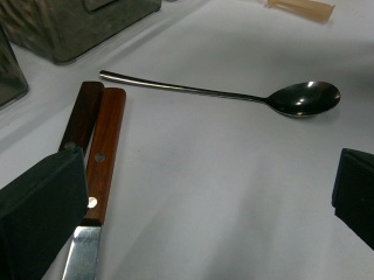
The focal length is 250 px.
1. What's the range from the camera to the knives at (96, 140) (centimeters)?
about 15.2 centimeters
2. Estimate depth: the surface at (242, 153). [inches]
about 6.7 inches
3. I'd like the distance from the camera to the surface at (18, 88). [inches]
about 6.9 inches
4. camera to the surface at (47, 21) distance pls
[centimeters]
about 18.1 centimeters
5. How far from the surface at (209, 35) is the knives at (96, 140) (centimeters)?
about 17.8 centimeters
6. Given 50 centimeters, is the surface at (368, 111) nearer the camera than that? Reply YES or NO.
YES
